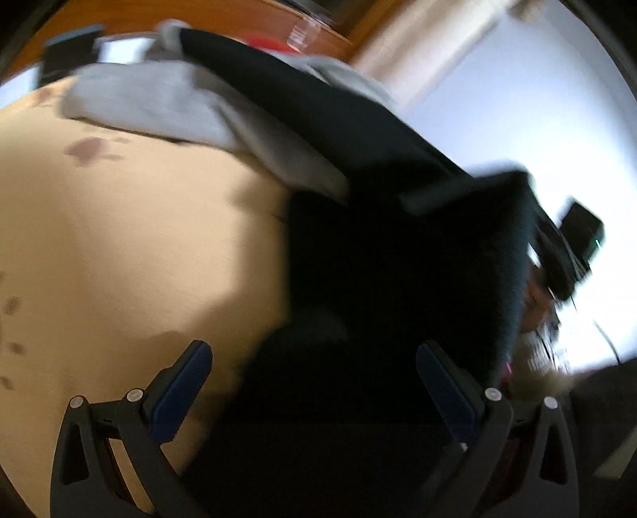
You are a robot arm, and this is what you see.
Comparing how far the point at 280,337 and the point at 444,138 are from the camera, the nearer is the point at 280,337.
From the camera's viewpoint, the closer of the point at 231,237 and the point at 166,446 is the point at 166,446.
From the viewpoint of this photo, the point at 194,138 is 6.6 in away.
The real-world distance between the point at 166,446 and the point at 178,456 is approximately 0.3 in.
The point at 117,320 lies at roughly 3.5 in from the camera.
The camera's distance to the point at 178,456 comes out to 3.0 in.
